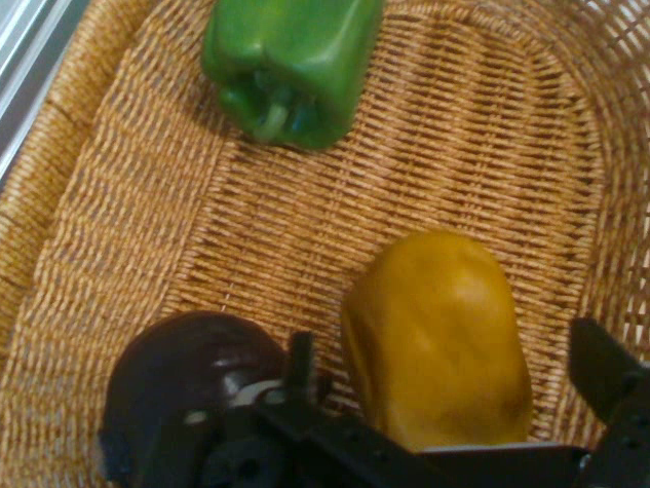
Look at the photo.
**Question:** Range to the spot at pixel <174, 424>?
**Answer:** The camera is 12.2 cm from the spot at pixel <174, 424>.

**Question:** I want to know how far the yellow-orange bell pepper at <440, 337> is from the camera.
**Answer:** Roughly 18.6 cm from the viewpoint.

**Question:** What is the range offset of the spot at pixel <191, 49> behind the dark purple round vegetable at <187, 384>?
**Answer:** The spot at pixel <191, 49> is 10.7 cm farther back.

**Question:** Along the viewing direction, how far away is the spot at pixel <254, 129>?
**Answer:** About 27.3 cm.

